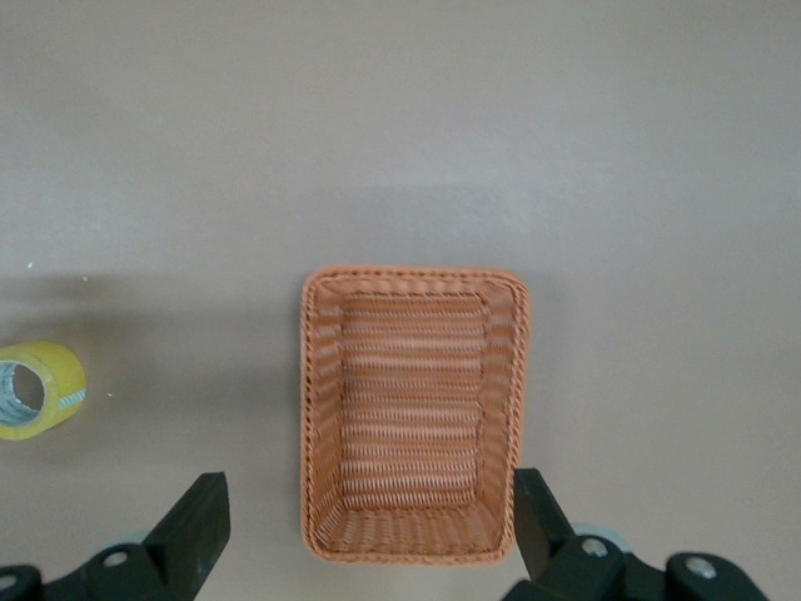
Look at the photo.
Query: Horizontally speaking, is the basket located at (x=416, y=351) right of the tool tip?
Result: yes
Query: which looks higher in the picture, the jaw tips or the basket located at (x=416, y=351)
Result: the basket located at (x=416, y=351)
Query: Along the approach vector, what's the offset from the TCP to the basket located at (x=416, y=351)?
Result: 41.7 cm
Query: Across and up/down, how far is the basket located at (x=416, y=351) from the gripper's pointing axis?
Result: right 3.0 cm, then down 4.7 cm
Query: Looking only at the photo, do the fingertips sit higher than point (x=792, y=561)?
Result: yes
